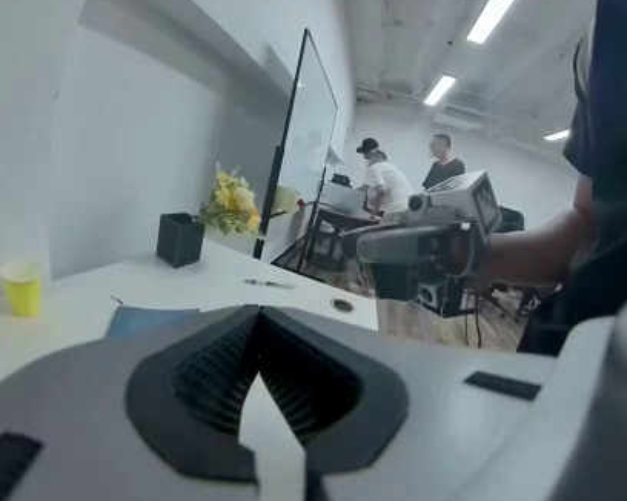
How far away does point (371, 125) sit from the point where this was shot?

5063 mm

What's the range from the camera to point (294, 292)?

619 mm

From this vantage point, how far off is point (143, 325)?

323 mm

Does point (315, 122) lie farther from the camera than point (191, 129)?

yes

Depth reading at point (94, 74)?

291 mm

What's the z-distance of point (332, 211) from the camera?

2558 mm

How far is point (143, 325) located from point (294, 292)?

372 mm

